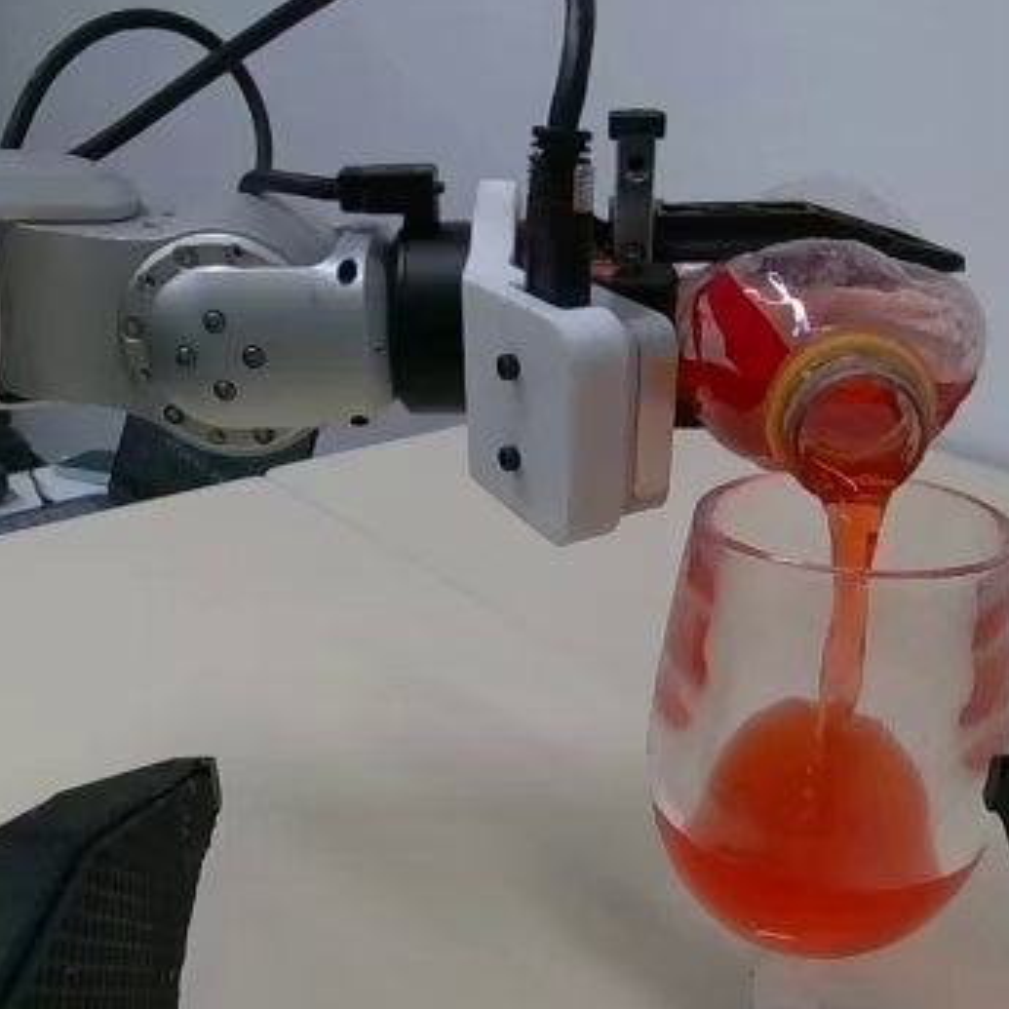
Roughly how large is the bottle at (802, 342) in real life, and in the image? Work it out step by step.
Real size ≈ 6.2 cm
Opposite edges: (692, 280), (946, 423)
Apparent size = √((946 - 692)² + (423 - 280)²) = 291 px
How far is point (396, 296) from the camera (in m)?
0.28
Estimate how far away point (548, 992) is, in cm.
35.0
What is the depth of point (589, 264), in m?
0.23
